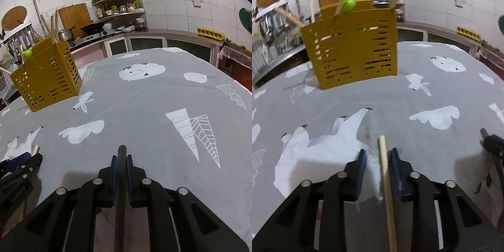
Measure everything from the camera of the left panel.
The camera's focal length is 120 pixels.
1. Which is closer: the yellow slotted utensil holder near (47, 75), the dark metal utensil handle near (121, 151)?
dark metal utensil handle
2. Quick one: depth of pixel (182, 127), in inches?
5.6
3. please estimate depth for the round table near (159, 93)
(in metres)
0.196
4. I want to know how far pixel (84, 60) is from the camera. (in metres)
1.065
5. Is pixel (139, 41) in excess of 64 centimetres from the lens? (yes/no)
Yes.
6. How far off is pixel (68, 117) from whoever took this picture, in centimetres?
19.8
